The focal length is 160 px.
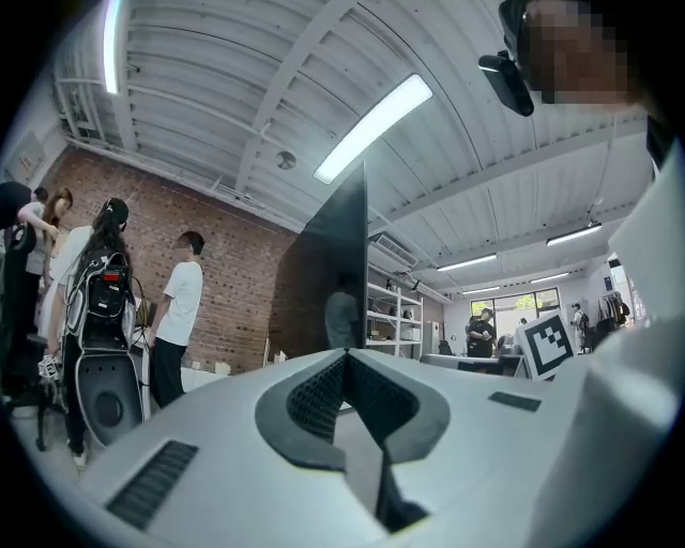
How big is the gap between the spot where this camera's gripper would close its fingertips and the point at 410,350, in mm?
4724

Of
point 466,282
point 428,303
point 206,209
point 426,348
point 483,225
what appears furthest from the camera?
point 428,303

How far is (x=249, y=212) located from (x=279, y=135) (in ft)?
3.793

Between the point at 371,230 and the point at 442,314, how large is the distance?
498.8cm

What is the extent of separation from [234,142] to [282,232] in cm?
137.5

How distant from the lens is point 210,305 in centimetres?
156.1

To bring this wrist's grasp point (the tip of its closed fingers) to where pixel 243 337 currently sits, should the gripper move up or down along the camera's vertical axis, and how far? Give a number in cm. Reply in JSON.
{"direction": "down", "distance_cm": 75.5}

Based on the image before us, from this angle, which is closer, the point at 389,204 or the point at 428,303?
the point at 389,204

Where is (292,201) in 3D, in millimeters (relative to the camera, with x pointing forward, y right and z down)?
(2334, -788, -1099)

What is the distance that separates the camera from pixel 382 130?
94.8cm

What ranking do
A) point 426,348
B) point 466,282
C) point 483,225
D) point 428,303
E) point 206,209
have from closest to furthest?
point 206,209 < point 483,225 < point 426,348 < point 466,282 < point 428,303

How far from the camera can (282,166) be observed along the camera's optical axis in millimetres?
1304

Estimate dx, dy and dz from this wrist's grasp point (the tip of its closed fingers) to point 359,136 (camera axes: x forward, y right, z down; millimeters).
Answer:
(911, 112, -1097)

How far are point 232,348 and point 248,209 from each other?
6.063ft

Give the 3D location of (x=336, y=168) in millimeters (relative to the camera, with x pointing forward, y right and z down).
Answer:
(1326, -62, -949)

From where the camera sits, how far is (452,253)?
309.1 centimetres

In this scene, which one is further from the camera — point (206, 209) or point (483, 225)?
point (483, 225)

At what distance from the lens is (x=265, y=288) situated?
2.041m

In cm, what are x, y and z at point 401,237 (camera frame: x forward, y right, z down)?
(287.0, 108.9, -65.6)

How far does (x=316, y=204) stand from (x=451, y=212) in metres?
2.062

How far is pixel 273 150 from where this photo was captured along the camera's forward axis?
1511mm

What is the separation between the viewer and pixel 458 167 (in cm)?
142.1

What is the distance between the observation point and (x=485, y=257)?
2.363 meters

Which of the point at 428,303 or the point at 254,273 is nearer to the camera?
the point at 254,273

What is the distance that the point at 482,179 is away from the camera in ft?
4.387

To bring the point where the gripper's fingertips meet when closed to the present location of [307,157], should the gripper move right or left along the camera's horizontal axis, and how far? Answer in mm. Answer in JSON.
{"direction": "left", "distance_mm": 416}

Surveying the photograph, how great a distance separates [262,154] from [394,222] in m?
1.961
